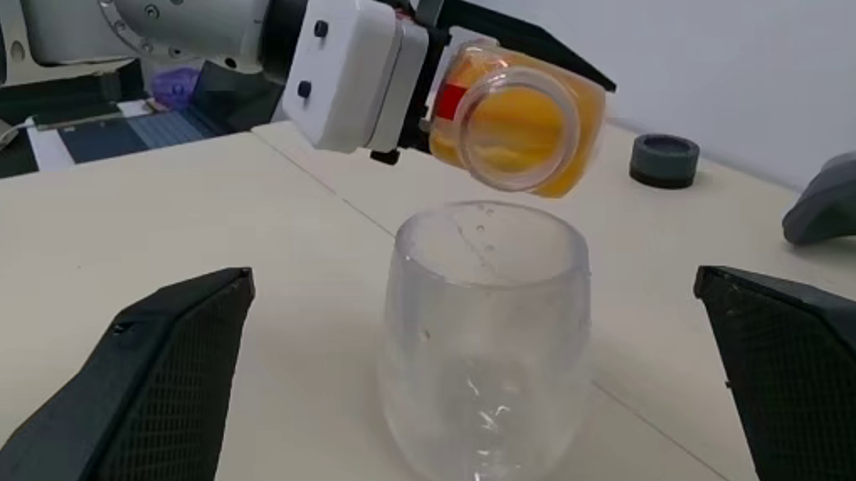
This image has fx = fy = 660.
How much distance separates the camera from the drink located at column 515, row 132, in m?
about 0.220 m
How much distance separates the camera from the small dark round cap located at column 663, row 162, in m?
about 0.643 m
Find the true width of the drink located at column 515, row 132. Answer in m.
about 0.057 m
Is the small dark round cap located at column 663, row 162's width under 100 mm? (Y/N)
Y
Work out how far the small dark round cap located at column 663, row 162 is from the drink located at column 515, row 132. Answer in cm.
about 47.4 cm
